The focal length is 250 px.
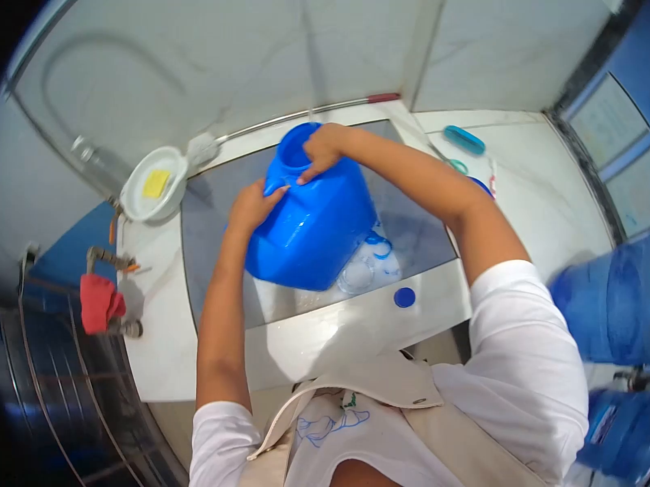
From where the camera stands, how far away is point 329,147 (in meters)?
0.383

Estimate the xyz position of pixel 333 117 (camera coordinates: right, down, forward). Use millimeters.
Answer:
(14, -330, 597)

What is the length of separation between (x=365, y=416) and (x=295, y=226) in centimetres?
34.7

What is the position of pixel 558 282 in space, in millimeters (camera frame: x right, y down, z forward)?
(532, 93, 382)

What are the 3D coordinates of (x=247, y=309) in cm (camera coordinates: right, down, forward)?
(-29.1, 24.3, 87.7)

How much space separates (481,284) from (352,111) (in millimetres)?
575

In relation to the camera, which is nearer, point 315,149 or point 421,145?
point 315,149

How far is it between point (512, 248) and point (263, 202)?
0.374m

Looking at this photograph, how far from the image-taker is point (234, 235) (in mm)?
380

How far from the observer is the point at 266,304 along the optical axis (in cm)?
86.5

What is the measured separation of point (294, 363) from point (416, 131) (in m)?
0.618

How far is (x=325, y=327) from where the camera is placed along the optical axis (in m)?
0.459

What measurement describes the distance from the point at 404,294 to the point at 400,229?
1.558ft

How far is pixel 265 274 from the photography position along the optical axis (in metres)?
0.463

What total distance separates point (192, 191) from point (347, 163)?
43.3 cm

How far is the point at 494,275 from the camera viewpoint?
174 mm

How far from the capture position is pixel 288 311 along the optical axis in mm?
867

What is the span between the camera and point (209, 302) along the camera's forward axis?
12.87 inches

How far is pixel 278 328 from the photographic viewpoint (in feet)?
1.521
